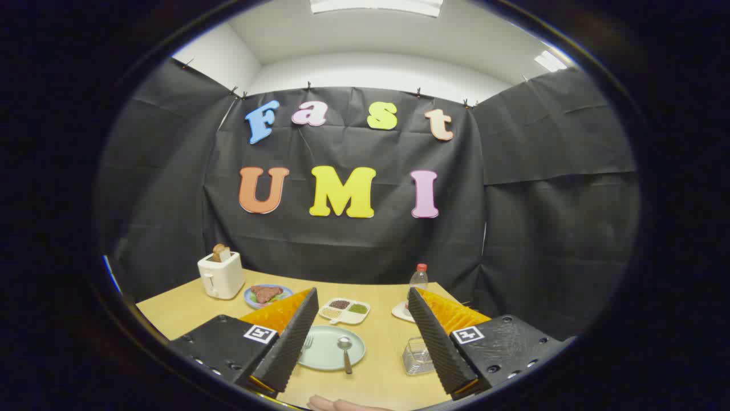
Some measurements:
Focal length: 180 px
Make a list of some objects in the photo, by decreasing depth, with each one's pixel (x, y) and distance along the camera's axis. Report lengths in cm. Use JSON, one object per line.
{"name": "colorful foam letter", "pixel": [438, 120], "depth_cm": 104.8}
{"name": "colorful foam letter", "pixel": [381, 116], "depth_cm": 102.7}
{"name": "colorful foam letter", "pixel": [425, 208], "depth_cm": 102.4}
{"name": "colorful foam letter", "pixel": [356, 190], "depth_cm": 100.8}
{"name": "colorful foam letter", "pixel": [312, 113], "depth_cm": 95.8}
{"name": "colorful foam letter", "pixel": [250, 176], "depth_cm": 89.3}
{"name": "colorful foam letter", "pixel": [258, 119], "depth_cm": 88.0}
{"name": "white plate", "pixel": [400, 311], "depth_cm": 55.7}
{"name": "clear plastic bottle", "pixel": [419, 279], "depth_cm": 52.6}
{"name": "cooked steak", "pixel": [263, 294], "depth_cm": 51.9}
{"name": "white plate", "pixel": [335, 315], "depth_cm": 50.4}

